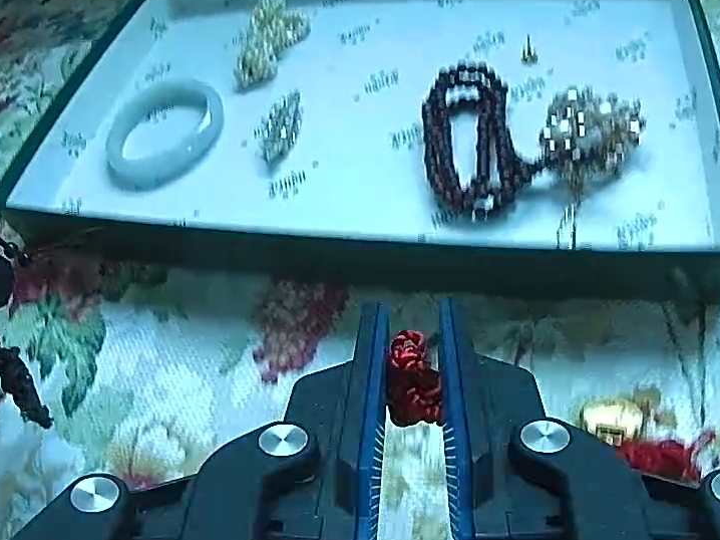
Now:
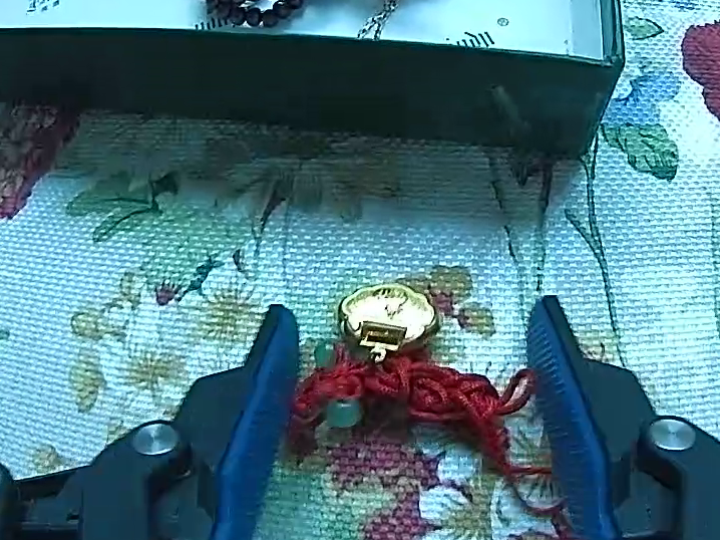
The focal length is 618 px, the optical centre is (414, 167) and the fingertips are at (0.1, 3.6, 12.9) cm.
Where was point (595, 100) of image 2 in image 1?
out of view
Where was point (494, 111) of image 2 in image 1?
[670, 282]
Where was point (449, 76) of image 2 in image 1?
[639, 264]
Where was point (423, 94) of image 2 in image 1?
[620, 274]
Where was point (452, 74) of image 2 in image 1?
[641, 263]
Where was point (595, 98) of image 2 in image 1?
out of view
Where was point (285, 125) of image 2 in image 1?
[518, 297]
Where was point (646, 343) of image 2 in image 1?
out of view
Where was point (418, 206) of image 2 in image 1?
[621, 347]
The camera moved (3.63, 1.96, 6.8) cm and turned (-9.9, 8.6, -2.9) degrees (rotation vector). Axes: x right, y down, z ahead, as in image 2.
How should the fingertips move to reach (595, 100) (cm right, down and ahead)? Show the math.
In image 1: out of view, so can't triangulate
Depth ≈ 12.8 cm
Right of the camera ≈ 3.9 cm
Down from the camera ≈ -1.4 cm
From the fingertips = (right, down, depth) - fingertips = (3.9, -1.4, 12.8) - (0.1, 3.6, 12.9) = (3.8, -5.0, -0.1) cm
Would closing now pinch that exact spot? no
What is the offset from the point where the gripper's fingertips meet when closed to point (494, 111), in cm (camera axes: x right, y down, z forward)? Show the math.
In image 1: (670, 282)
Lens distortion: too large to triangulate
Depth ≈ 13.7 cm
Right of the camera = (x - centre x) · depth / focal length = (494 - 414) · 13.7 / 618 = 1.8 cm
Down from the camera = (y - centre y) · depth / focal length = (111 - 167) · 13.7 / 618 = -1.2 cm
From the fingertips = (right, down, depth) - fingertips = (1.8, -1.2, 13.7) - (0.1, 3.6, 12.9) = (1.7, -4.8, 0.8) cm
Would closing now pinch that exact spot? no
